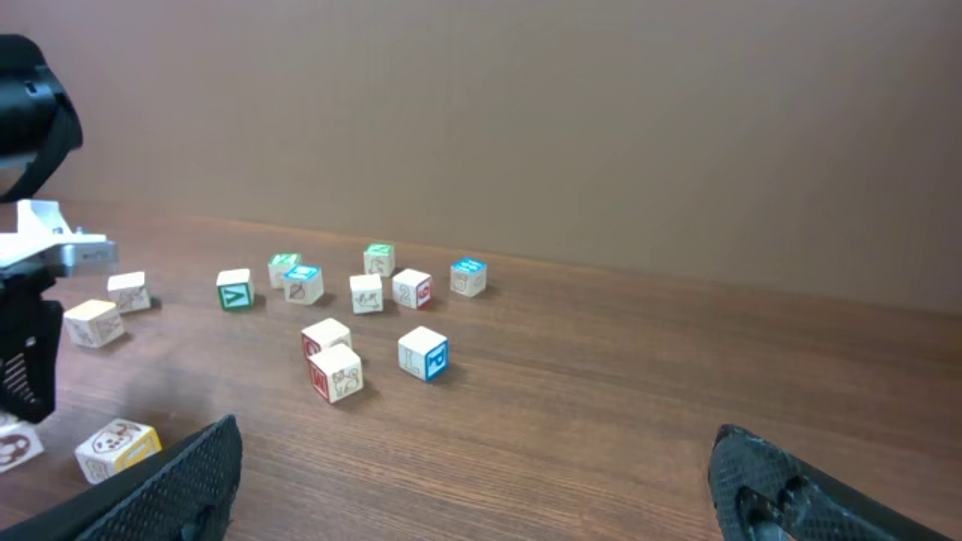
- If the image gets a direction arrow showing which way the blue-faced cube near <423, 344> must move to reach the gripper, does it point left or right? Answer in JSON.
- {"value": "right"}
- Reading the photo row by row from the top, which of the blue-faced cube near <423, 344> or the pale cube near <125, 442> would you reach first? Answer in JSON.
- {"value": "the blue-faced cube"}
- Without any mirroring error, which side of the gripper does the blue-faced cube near <423, 344> show up on in the camera image, left or right? Answer in JSON.
- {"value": "left"}
